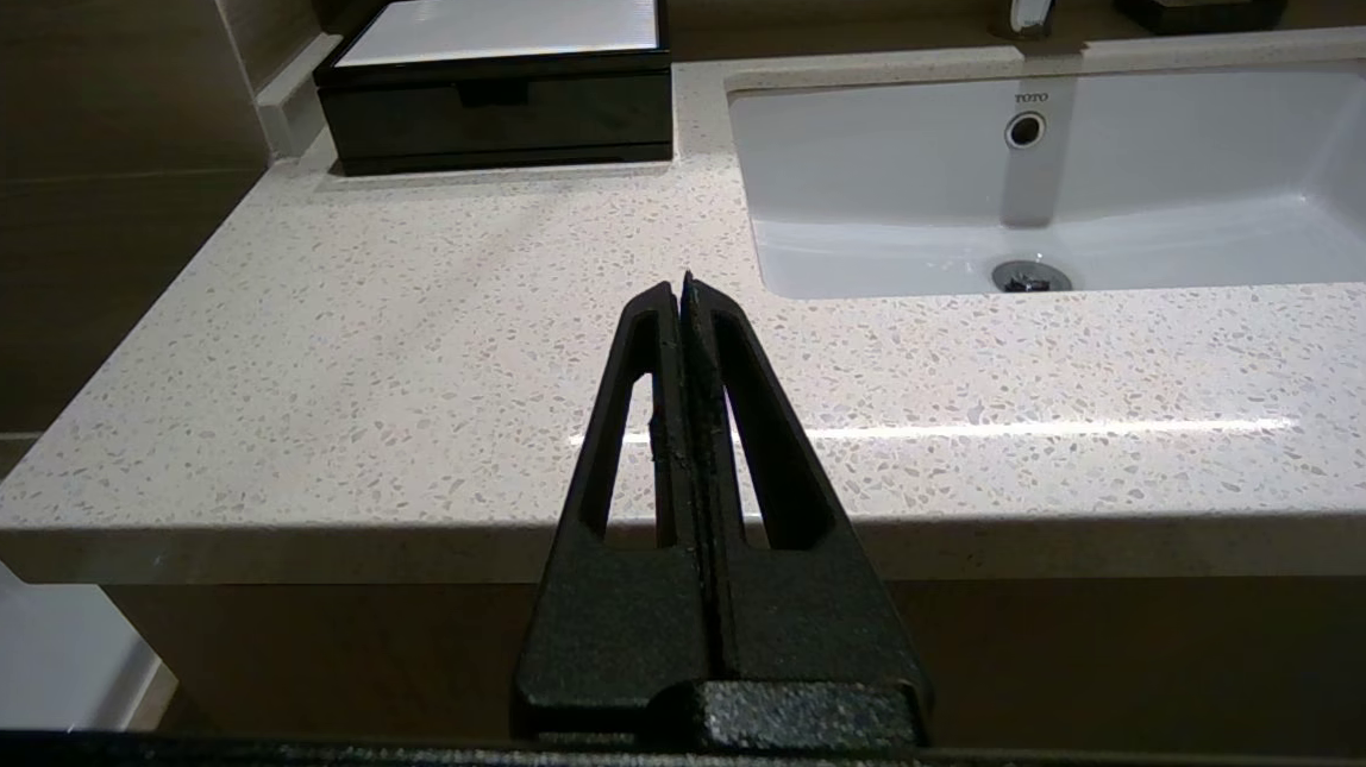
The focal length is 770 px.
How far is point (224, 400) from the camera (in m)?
0.343
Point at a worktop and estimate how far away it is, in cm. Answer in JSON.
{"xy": [425, 363], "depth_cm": 35.1}
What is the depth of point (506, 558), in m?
0.292
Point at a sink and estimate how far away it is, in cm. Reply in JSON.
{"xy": [1164, 149], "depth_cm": 61.5}
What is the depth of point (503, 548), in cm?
28.8
